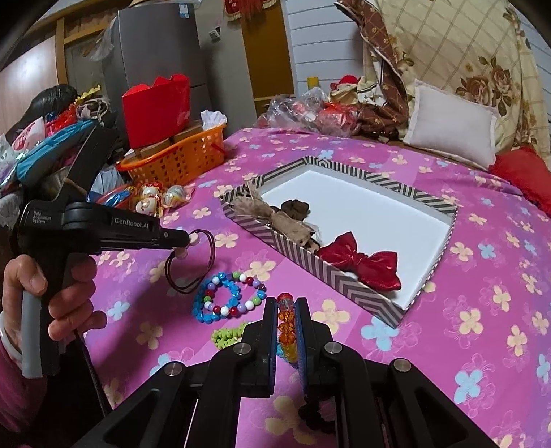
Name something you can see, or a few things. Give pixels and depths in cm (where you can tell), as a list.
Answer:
- red cushion [532, 179]
- striped tray [336, 280]: 21.9 cm
- red bow [362, 263]: 22.7 cm
- orange basket [178, 161]: 52.9 cm
- orange beaded bracelet [286, 327]
- hair tie [190, 259]

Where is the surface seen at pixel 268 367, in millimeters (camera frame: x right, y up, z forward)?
(-3, -50, 66)

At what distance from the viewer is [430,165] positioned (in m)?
0.469

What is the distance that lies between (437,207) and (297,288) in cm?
26.4

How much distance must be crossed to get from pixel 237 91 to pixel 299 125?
874 mm

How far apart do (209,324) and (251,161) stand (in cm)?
49.7

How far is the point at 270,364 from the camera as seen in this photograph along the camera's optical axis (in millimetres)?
68

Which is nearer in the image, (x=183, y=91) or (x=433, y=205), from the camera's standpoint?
(x=433, y=205)

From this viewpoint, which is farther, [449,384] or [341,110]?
[341,110]

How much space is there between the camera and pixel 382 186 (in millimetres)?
367

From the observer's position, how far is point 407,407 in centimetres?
3.8

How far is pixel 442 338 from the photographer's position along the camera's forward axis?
0.506ft

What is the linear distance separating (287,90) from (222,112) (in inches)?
26.23

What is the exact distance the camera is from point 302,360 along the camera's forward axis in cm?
7.2

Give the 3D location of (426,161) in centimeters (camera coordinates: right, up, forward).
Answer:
(40.6, 18.2, 49.1)

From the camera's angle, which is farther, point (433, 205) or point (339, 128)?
point (339, 128)

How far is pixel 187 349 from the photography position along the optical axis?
194 mm

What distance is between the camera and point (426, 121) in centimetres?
69.4
